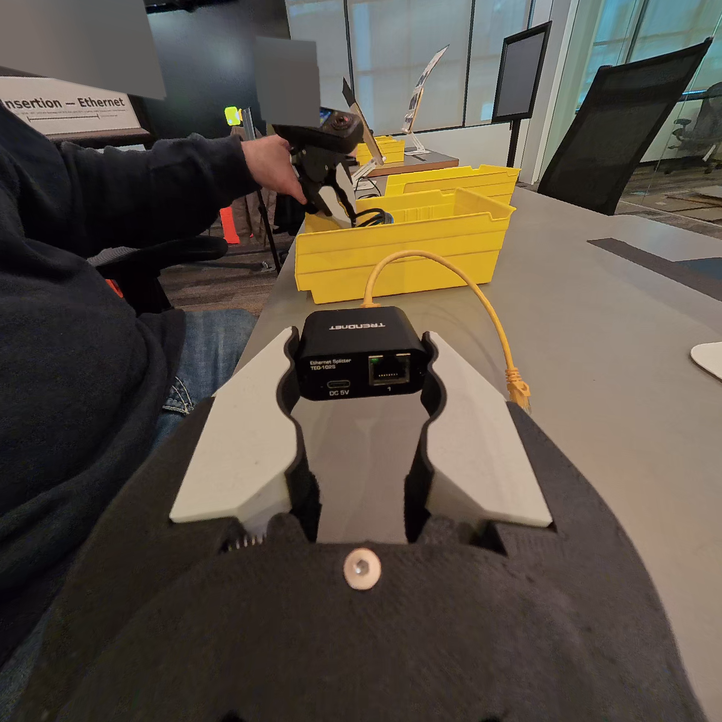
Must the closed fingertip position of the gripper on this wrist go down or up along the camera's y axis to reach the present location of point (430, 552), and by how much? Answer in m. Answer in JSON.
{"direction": "down", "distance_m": 0.048}

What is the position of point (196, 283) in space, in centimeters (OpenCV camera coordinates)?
(-138.4, -65.5, 255.3)

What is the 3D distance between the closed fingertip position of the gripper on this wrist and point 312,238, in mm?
278

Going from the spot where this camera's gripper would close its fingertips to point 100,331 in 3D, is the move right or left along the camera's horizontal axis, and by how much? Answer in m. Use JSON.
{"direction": "left", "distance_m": 0.213}

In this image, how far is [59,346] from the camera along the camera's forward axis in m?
0.212

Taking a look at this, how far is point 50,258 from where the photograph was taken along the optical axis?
0.255m

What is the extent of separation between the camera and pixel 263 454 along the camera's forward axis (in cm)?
7.3

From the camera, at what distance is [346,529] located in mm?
194

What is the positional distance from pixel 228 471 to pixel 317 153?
0.478 meters

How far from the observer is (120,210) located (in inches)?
15.77

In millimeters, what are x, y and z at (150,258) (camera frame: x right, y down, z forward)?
(-321, -155, 461)

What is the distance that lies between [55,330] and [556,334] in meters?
0.452

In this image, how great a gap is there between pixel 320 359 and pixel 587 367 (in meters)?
0.292

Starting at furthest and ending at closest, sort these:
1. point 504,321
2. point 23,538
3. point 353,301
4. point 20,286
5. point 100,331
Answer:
point 353,301, point 504,321, point 100,331, point 20,286, point 23,538

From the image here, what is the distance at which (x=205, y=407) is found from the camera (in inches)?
3.43

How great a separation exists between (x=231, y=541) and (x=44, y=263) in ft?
1.037

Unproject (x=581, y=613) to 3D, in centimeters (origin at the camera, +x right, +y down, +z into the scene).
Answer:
(3.5, 4.0, 4.8)

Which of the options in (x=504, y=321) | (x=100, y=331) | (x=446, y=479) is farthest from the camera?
(x=504, y=321)

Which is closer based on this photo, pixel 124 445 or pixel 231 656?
pixel 231 656

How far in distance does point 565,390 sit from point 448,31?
554.7cm

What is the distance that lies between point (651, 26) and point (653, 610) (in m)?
6.678

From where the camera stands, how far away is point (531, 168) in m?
4.401

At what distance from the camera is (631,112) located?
3.186ft

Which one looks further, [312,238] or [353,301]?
[353,301]

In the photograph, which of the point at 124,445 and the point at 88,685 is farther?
the point at 124,445

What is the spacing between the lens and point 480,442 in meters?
0.077

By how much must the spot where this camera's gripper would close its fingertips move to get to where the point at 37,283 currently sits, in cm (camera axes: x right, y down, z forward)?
(-24.6, -4.4, 7.8)
